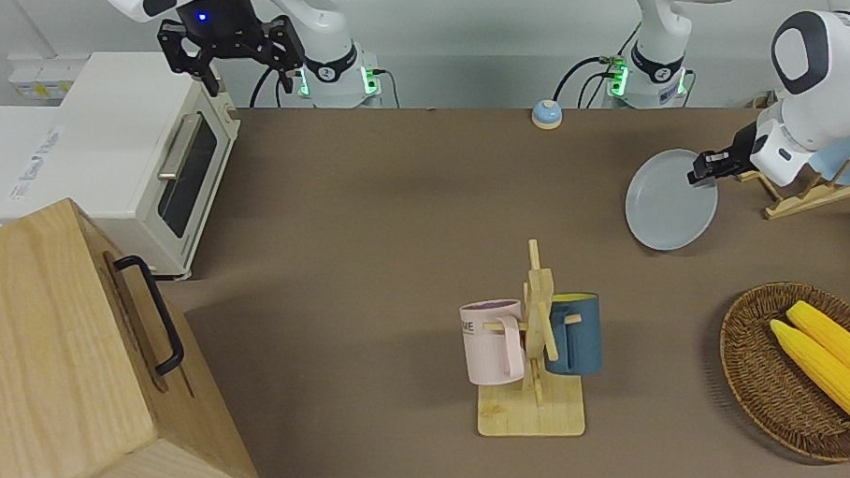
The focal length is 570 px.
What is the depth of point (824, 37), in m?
0.742
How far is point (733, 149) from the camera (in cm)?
89.3
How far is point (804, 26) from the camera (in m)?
0.755
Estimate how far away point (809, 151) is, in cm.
81.0
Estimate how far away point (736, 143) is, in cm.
88.9
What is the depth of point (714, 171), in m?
0.950
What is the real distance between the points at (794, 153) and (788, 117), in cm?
5.4
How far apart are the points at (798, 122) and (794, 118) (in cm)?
0.8
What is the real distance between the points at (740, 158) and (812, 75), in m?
0.174
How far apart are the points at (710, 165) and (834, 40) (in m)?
0.245
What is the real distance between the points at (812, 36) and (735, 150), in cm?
20.0
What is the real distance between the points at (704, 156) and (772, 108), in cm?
12.6
